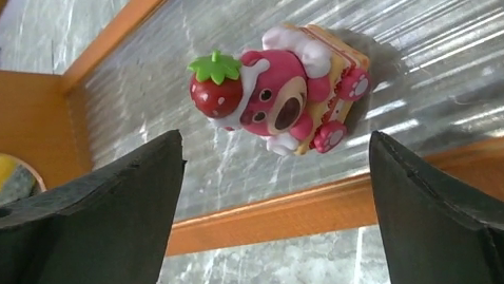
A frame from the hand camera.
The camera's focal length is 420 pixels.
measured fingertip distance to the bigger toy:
2.2 centimeters.
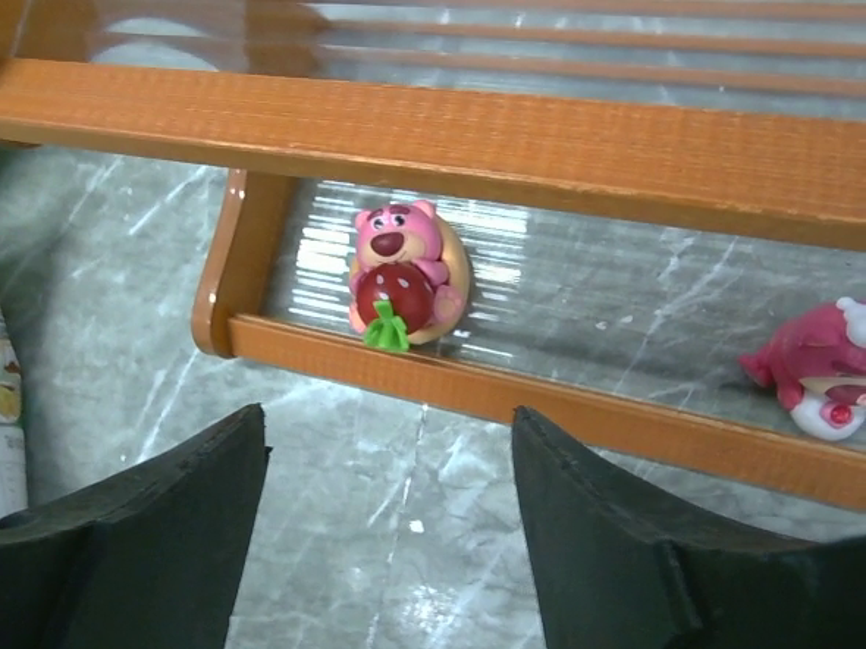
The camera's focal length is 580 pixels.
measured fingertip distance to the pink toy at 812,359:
14.3 centimeters.
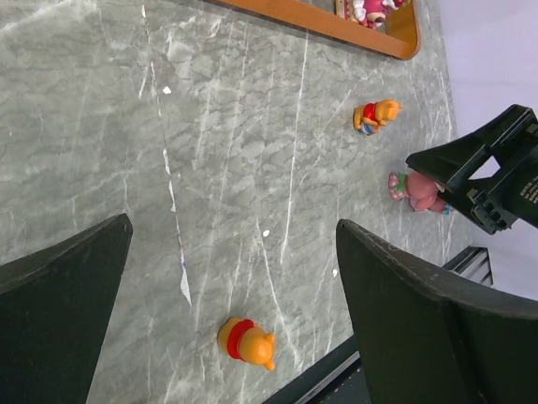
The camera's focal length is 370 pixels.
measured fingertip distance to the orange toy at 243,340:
13.8 centimeters.
